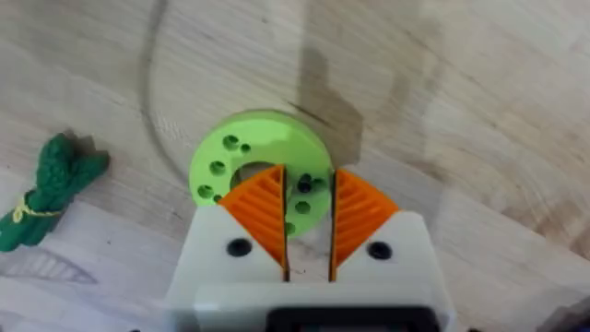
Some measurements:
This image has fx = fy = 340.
Input: Not the pixel distance, the real one: how far is the small dark screw near (304,184) from the small leafy green toy near (46,188) in centimeters?
Output: approx. 15.6 centimeters
Input: what depth is the spot at (10,271) at
Use centimeters.
Output: approx. 27.3 centimeters
Input: Work out how far the small dark screw near (304,184) is from the camera's viewpoint. Use centimeters.
Output: approx. 21.2 centimeters
Input: What's the distance to the green screw disc near (263,138) from the camera position in centimeters?
Output: approx. 19.1 centimeters
Input: Find the distance between the spot at (240,208) and the camera. Use centimeters.
Output: approx. 16.6 centimeters
